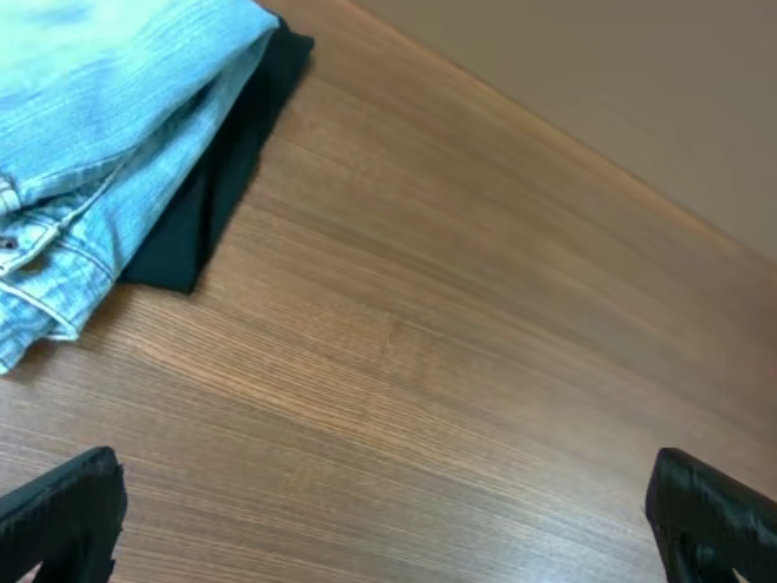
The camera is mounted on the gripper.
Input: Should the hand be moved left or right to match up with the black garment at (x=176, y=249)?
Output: Left.
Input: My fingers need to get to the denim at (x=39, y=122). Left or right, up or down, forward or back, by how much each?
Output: Left by 19.5 cm / up by 2.1 cm / forward by 23.6 cm.
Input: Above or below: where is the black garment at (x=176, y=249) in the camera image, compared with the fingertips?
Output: Above.
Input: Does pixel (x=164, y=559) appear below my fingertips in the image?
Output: Yes.
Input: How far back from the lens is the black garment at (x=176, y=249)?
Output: About 35.2 cm.
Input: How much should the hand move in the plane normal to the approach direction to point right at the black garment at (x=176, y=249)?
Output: Left by 13.9 cm / down by 6.3 cm.
